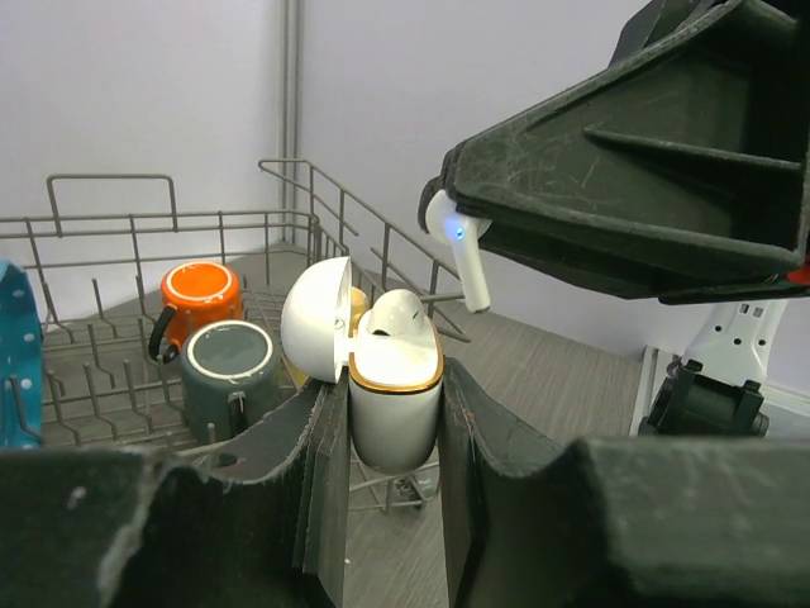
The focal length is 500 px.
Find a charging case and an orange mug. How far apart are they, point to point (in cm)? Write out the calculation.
Charging case: at (395, 370), depth ≈ 11.4 cm
Orange mug: at (200, 294), depth ≈ 53.9 cm
Difference in the image plane ≈ 22.3 cm
Depth difference = 53.9 - 11.4 = 42.5 cm
Distance = sqrt(difference in the image plane^2 + depth difference^2) = sqrt(22.3^2 + 42.5^2) = 48.0 cm
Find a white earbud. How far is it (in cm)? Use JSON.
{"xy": [460, 231], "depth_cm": 10.8}
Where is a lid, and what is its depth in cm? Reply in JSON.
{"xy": [317, 313], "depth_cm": 10.9}
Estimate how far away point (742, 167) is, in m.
0.111
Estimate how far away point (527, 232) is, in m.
0.123
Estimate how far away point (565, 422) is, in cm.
60.1
